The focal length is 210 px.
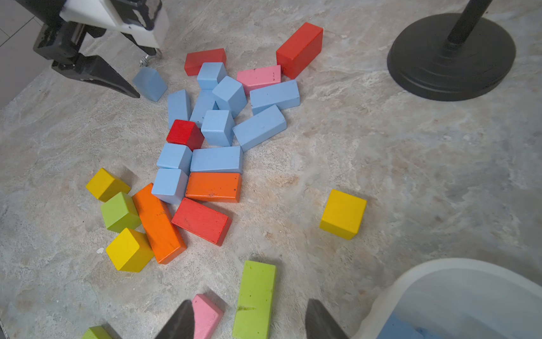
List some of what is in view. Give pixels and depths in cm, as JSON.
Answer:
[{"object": "green brick", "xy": [256, 302], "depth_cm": 18.0}, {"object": "pink brick", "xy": [206, 321], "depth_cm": 17.8}, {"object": "white bin", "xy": [448, 266], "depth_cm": 13.5}]

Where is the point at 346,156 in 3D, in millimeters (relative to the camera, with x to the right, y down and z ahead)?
(83, -12, 249)

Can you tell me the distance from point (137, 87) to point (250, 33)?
0.665 feet

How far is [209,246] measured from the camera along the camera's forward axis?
22.2 cm

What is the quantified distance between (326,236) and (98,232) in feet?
0.91

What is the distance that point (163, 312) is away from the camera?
0.20 meters

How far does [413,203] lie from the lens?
0.22 meters

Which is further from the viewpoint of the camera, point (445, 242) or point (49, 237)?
point (49, 237)

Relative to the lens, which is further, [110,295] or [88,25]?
[88,25]

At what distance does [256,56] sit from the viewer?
347mm

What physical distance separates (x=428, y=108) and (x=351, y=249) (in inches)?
6.92

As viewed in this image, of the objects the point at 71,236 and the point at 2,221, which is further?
the point at 2,221

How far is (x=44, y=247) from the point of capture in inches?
9.76

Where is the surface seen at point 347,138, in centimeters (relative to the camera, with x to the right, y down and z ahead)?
(8.7, -3.1, 25.9)

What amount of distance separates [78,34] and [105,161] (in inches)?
5.92

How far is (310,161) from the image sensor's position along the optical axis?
252mm

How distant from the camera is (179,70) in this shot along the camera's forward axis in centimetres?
36.3

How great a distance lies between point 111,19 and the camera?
209 millimetres
